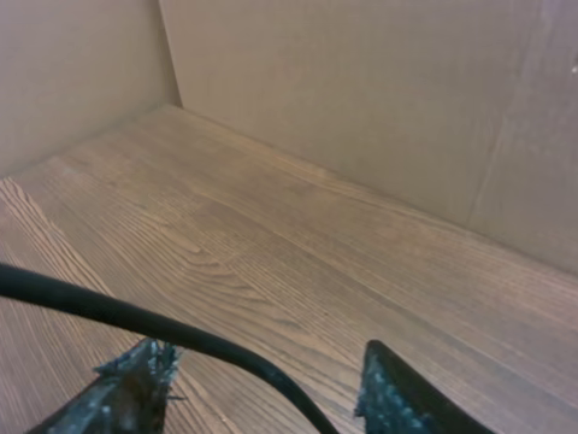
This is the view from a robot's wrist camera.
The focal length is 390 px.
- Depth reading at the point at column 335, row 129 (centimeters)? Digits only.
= 60.5
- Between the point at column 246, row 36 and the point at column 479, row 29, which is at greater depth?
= point at column 246, row 36
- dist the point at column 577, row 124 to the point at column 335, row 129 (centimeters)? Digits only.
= 30.5
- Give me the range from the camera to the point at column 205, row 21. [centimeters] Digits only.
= 68.7
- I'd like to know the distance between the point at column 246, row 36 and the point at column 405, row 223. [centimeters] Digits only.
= 39.3
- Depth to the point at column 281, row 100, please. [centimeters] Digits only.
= 65.7
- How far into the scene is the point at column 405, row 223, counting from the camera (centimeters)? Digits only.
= 54.6
